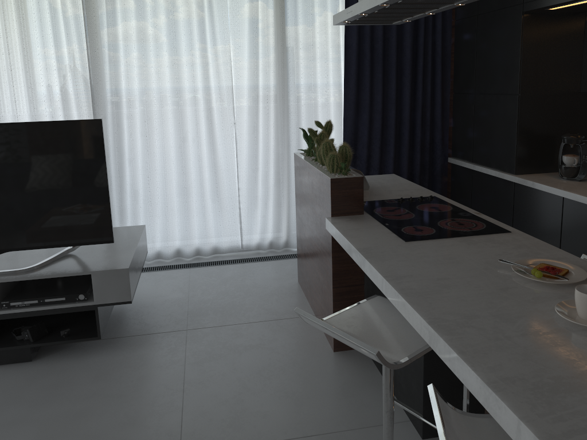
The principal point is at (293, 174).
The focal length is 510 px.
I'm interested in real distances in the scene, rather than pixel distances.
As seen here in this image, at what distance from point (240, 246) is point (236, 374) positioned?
1.86 metres

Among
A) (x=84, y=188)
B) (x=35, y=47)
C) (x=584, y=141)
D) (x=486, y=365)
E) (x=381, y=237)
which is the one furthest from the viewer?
(x=35, y=47)

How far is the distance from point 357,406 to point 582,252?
1.67 meters

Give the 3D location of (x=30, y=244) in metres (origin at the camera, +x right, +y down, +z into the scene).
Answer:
(-1.45, 0.38, 2.79)

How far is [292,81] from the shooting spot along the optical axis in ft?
13.9

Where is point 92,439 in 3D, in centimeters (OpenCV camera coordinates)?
(-85, 111, 213)

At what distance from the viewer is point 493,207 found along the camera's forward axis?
3870 mm

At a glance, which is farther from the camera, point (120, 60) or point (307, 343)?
point (120, 60)

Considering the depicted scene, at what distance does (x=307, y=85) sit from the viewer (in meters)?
4.25

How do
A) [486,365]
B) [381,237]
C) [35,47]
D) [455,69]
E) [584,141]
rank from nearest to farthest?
1. [486,365]
2. [381,237]
3. [584,141]
4. [35,47]
5. [455,69]

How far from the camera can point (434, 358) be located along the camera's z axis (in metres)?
2.01

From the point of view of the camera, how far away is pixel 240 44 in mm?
4096

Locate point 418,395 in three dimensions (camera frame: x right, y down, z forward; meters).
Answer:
(0.51, 0.90, 2.07)

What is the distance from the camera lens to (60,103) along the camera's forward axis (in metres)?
3.98

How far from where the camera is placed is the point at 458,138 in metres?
4.33

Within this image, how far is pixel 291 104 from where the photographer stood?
427 cm

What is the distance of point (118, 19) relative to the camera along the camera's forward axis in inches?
155

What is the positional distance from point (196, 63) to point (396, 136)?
1824 millimetres

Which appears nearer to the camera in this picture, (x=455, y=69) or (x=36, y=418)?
(x=36, y=418)

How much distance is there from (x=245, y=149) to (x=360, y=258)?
240 cm

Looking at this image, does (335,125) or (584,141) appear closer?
(584,141)

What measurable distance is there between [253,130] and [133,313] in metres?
1.71

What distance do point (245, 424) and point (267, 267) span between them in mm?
1891
